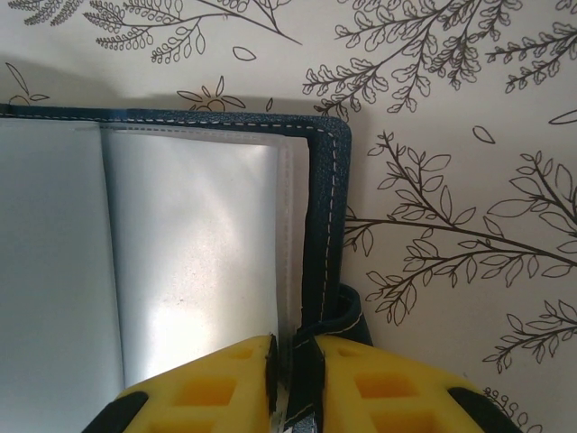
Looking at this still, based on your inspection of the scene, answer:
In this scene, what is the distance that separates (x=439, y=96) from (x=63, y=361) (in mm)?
127

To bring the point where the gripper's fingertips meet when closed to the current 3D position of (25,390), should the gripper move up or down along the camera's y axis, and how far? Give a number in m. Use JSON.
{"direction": "down", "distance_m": 0.018}

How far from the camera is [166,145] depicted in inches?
3.45

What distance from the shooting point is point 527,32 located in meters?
0.07

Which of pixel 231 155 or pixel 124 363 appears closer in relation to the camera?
pixel 231 155

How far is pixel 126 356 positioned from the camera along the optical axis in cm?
10.6

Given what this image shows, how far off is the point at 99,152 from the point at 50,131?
12 millimetres

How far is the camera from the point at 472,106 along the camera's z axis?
79mm

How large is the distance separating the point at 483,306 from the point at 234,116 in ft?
0.25

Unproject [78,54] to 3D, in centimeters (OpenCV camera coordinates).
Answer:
(-6.2, -4.7, 10.1)

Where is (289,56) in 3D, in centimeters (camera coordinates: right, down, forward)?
(0.0, -4.0, 8.7)

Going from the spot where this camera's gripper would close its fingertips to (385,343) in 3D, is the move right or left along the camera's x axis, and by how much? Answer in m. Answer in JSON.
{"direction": "right", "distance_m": 0.024}

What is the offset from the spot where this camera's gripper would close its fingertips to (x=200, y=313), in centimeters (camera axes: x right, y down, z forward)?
(-2.5, -1.0, 0.1)

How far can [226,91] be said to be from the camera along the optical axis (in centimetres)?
9.2

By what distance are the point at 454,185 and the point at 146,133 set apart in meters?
0.08

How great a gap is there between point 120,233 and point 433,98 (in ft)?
0.29

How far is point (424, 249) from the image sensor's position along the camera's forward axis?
0.283 feet

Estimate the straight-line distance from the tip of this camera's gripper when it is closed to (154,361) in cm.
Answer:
4.3

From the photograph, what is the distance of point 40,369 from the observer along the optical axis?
0.345 ft

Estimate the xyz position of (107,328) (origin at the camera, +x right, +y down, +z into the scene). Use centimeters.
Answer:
(-5.4, 3.3, 10.3)

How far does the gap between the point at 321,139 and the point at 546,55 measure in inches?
1.99

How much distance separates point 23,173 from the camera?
9.2cm

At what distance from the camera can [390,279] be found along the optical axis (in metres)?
0.09

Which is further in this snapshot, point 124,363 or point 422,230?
point 124,363

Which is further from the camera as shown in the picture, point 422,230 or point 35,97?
point 35,97
